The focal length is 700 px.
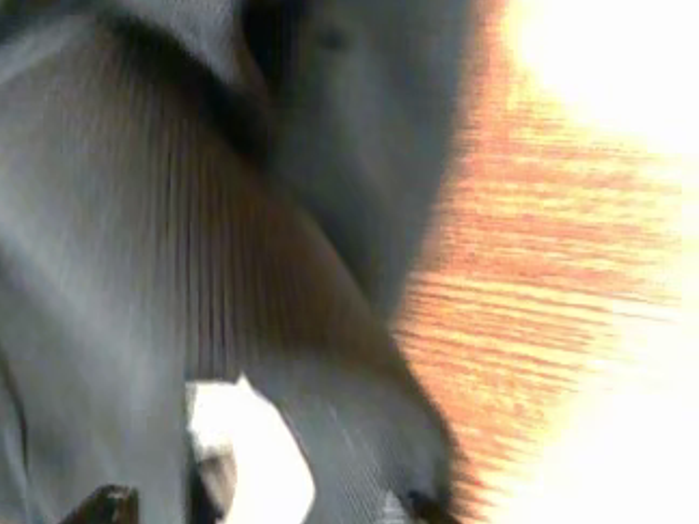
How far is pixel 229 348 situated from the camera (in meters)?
0.117

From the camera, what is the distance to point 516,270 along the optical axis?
0.453 feet

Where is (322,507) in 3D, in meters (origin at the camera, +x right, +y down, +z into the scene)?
(-0.005, 0.042, 0.119)

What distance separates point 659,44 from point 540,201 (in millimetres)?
31

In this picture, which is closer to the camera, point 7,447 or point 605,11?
point 605,11

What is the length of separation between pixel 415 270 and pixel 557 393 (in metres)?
0.037

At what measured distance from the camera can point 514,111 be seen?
0.127 meters

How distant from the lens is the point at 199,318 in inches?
4.65

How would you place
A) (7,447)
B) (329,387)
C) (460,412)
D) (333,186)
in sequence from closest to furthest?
(329,387) < (333,186) < (460,412) < (7,447)

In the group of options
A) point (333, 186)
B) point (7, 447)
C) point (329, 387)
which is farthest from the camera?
point (7, 447)

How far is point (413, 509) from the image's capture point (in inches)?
3.41

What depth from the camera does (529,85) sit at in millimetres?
124

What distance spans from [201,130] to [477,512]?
106 millimetres

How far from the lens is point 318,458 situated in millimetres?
117

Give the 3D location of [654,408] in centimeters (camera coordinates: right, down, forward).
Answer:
(5.6, 2.7, 13.8)

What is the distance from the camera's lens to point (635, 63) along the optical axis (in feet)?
0.383

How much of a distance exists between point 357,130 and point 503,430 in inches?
2.80

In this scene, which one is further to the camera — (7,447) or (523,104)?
(7,447)

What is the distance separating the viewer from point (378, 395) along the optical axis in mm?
116

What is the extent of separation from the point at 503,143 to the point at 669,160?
0.026 meters

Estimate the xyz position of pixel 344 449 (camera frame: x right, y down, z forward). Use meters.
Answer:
(-0.001, 0.031, 0.115)

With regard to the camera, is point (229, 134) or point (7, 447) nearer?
point (229, 134)
